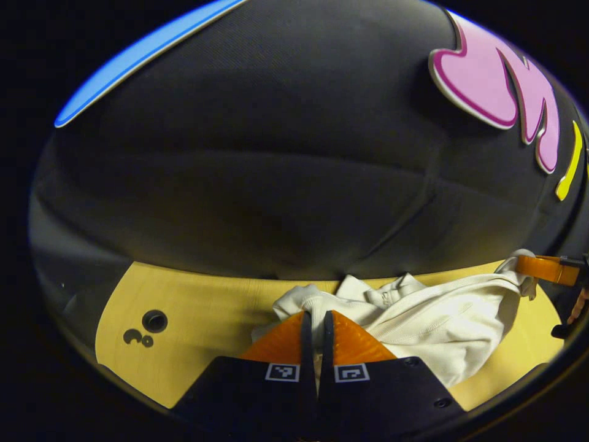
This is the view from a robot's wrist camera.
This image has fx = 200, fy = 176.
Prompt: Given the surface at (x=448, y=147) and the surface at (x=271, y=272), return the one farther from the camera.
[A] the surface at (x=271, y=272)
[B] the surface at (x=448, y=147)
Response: [A]

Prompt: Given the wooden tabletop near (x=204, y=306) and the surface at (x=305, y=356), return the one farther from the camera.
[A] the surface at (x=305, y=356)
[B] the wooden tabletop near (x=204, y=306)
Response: [B]

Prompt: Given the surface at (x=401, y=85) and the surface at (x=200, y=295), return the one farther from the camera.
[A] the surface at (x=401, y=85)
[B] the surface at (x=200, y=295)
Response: [B]

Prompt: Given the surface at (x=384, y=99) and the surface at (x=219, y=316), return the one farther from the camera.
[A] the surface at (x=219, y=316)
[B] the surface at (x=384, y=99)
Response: [A]

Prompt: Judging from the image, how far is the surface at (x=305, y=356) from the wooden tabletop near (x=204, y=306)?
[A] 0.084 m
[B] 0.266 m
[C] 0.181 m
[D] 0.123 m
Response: [B]

